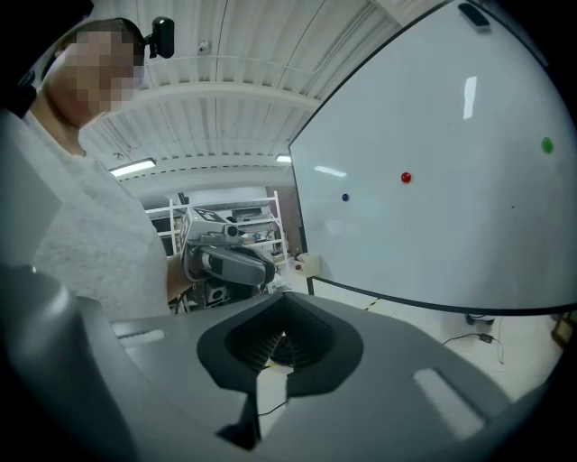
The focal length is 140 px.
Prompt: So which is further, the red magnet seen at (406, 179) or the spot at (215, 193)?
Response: The more distant is the spot at (215, 193).

